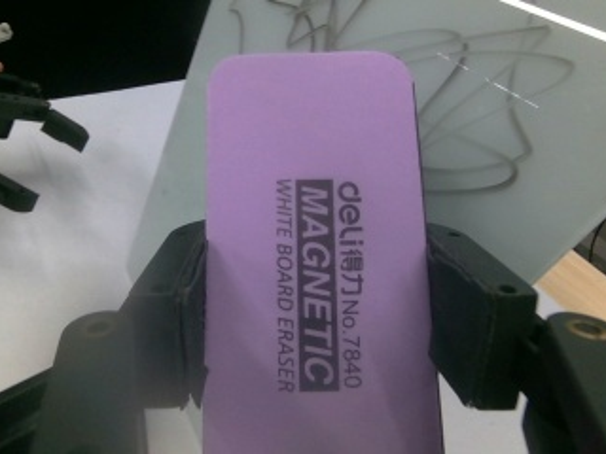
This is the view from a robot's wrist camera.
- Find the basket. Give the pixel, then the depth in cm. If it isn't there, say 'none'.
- none
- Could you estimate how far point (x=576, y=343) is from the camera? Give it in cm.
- 6.5 cm.
